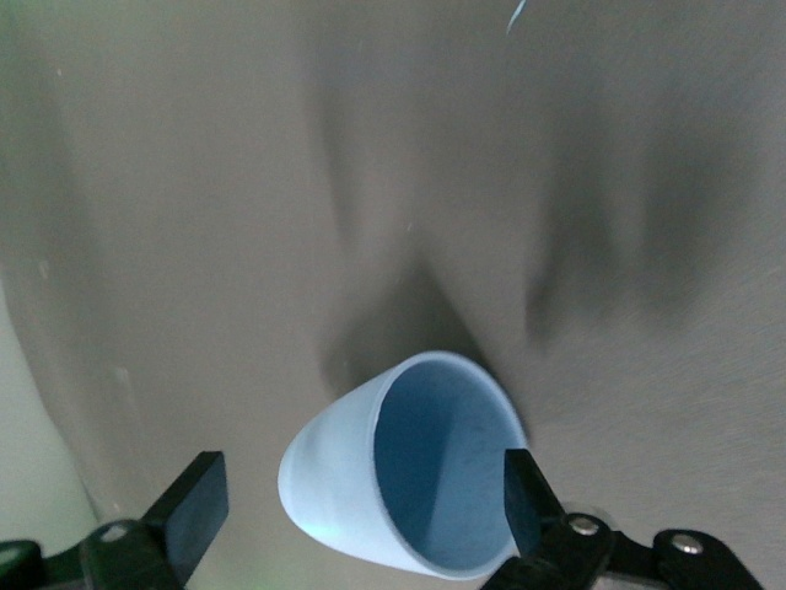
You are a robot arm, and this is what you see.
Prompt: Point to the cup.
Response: (356,473)

